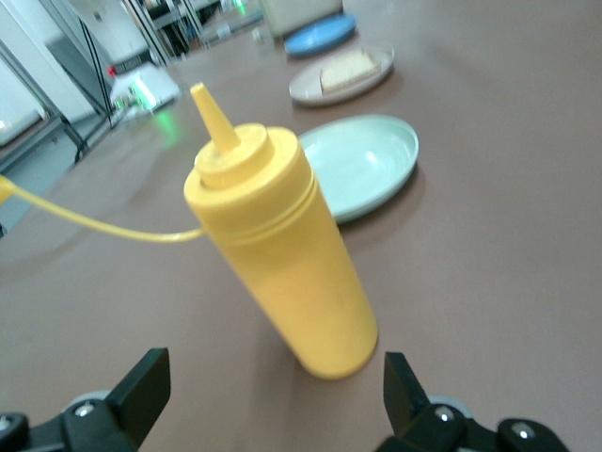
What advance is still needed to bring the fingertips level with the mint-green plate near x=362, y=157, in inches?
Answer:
The mint-green plate near x=362, y=157: 11.6 inches.
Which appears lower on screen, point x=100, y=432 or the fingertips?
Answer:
Point x=100, y=432 is lower in the frame.
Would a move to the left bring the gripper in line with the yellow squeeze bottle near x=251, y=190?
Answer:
Yes
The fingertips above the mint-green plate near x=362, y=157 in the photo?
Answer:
No.
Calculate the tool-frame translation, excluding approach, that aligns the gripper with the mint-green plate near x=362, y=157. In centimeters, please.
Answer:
The gripper should go 8.6 centimeters to the right and 11.2 centimeters up.
